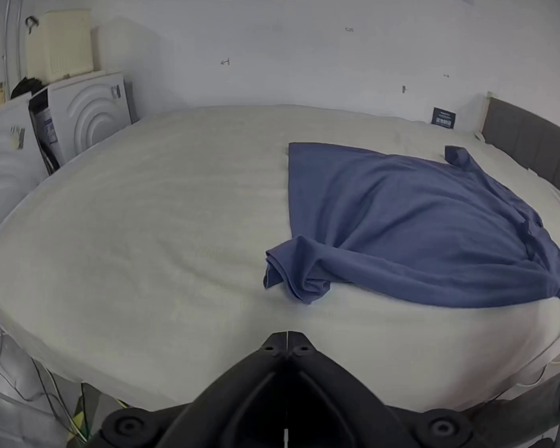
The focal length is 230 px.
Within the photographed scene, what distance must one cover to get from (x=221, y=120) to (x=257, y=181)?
19.40 inches

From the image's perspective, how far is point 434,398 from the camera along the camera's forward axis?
12.3 cm

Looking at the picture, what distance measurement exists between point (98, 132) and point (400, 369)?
1.335m

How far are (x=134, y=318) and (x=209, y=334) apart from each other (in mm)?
83

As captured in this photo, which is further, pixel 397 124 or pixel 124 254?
pixel 397 124

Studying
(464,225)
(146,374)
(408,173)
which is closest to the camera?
(146,374)

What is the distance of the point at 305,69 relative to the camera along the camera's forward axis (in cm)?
100.5

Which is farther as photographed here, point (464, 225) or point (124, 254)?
point (464, 225)

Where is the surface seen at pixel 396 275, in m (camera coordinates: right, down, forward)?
(0.115, 0.050, 0.200)

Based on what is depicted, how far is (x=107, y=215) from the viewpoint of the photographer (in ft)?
1.005

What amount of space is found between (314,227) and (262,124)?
1.675 ft

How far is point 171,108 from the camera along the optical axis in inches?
45.59

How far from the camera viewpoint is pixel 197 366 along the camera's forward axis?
6.11 inches

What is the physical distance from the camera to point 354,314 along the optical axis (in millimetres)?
193

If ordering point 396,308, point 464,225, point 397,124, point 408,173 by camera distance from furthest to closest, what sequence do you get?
point 397,124, point 408,173, point 464,225, point 396,308

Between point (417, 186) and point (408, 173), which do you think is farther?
point (408, 173)

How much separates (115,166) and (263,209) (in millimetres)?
432

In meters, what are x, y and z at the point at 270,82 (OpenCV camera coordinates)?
(-0.054, -0.757, 1.062)

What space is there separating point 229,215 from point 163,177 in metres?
0.198

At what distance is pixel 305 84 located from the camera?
1.057 meters

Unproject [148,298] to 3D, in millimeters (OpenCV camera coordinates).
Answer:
(-136, 76, 201)

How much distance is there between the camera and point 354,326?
18.4 centimetres

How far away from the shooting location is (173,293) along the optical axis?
20.8 centimetres
